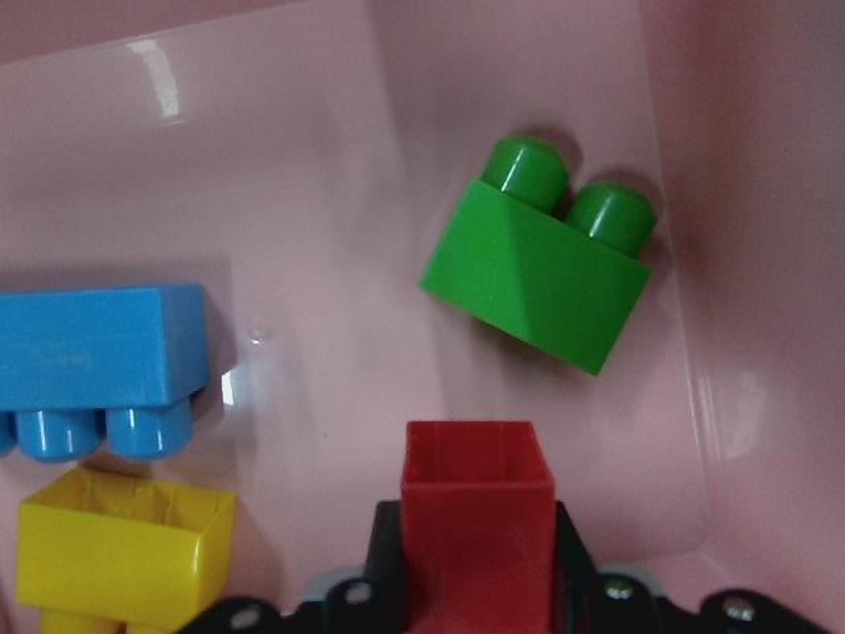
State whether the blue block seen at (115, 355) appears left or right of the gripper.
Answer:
left
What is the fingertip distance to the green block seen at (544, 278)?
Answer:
8.0 cm
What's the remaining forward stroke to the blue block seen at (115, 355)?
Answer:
3.5 cm
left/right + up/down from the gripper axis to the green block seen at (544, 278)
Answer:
2.4 cm right / 6.8 cm up
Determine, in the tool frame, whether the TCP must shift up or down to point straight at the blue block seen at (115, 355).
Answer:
up
